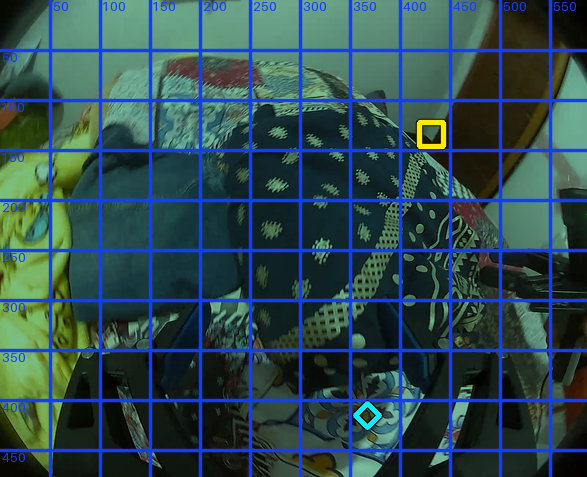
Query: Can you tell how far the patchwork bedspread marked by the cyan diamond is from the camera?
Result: Roughly 10.9 centimeters.
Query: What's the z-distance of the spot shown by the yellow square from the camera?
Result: It's about 172.6 centimeters away.
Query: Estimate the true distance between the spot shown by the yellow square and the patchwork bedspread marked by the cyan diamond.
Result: It comes to 235.7 centimeters.
